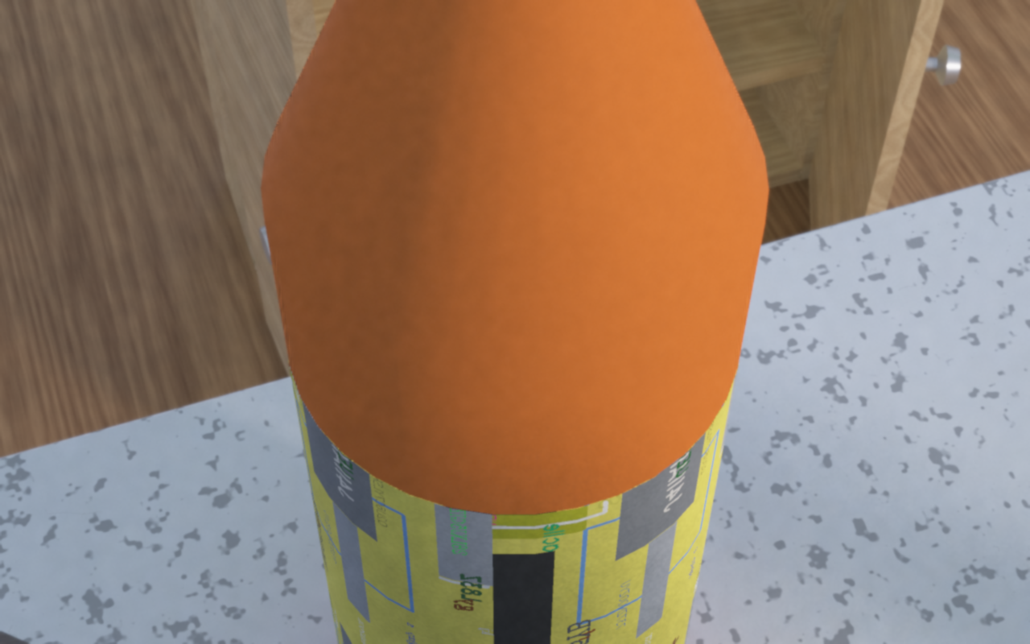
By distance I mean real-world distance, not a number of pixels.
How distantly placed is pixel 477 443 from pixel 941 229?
28.4cm

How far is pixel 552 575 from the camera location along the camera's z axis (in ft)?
0.89

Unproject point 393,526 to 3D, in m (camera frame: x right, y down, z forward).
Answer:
(-0.020, 0.033, 0.267)

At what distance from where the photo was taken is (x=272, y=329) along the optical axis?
4.681ft

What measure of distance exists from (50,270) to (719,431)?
1.30 m

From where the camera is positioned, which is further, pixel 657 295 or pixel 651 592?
pixel 651 592

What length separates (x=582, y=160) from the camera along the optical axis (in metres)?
0.21

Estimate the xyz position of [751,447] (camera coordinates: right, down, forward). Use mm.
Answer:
(63, 33, 441)

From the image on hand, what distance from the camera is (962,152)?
1587mm

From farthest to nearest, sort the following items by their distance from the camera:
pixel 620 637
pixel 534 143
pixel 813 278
pixel 813 278 > pixel 620 637 > pixel 534 143

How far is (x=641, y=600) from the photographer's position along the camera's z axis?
0.29 m

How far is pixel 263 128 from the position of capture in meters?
1.09

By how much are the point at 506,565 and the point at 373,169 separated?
7.9cm

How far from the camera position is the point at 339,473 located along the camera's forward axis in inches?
10.57

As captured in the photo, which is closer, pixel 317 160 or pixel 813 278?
pixel 317 160

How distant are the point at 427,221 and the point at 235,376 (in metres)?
1.23

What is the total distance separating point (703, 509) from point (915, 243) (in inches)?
8.56

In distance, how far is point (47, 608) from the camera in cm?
41.1

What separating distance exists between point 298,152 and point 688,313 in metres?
0.06

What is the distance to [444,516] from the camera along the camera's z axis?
0.26 m

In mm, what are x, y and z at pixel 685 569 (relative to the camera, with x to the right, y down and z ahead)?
(31, 45, 302)

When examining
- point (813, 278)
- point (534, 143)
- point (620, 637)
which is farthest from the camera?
point (813, 278)
